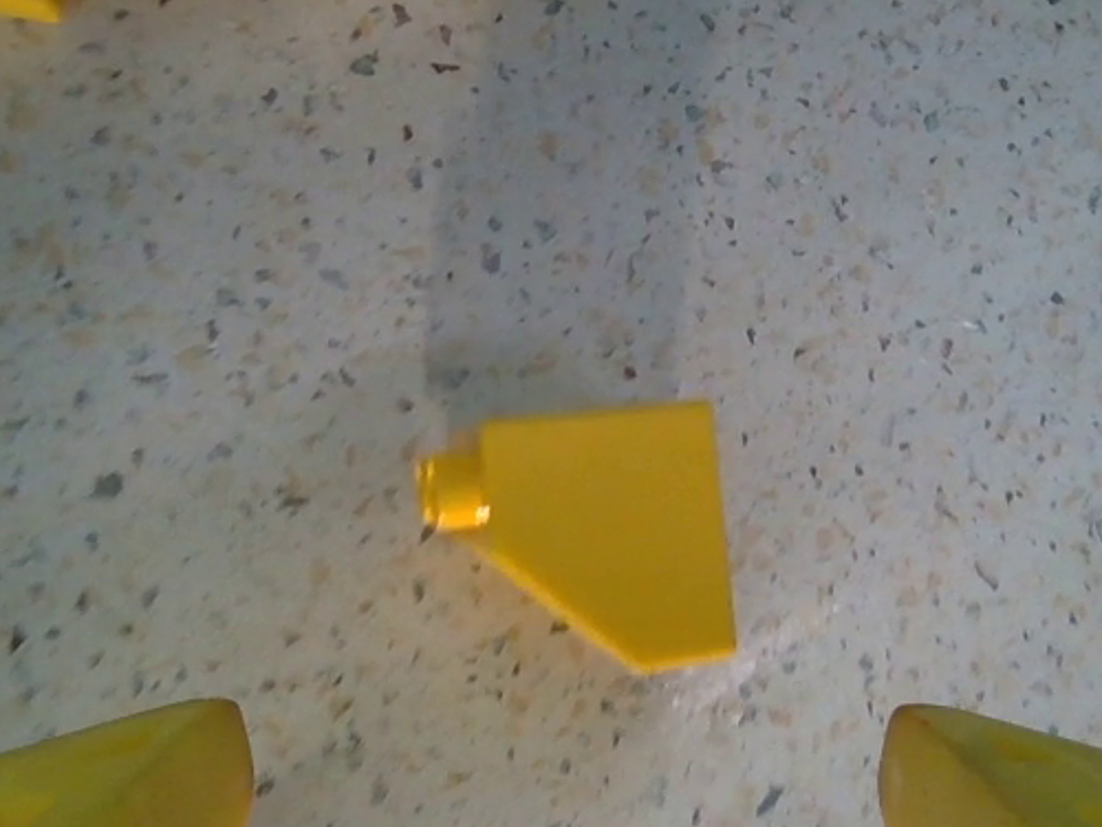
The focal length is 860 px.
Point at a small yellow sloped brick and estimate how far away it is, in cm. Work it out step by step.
Position in the image: (613, 530)
Opposite edges: (561, 412), (584, 636)
Span in the image = sqrt((584 - 561)^2 + (636 - 412)^2) = 225 px
Real span ≈ 2.6 cm
Distance from the camera = focal length * real span / span in the image = 860 * 2.6 / 225 = 9.9 cm
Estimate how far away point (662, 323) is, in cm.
13.7
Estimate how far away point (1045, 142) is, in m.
0.157
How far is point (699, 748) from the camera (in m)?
0.135
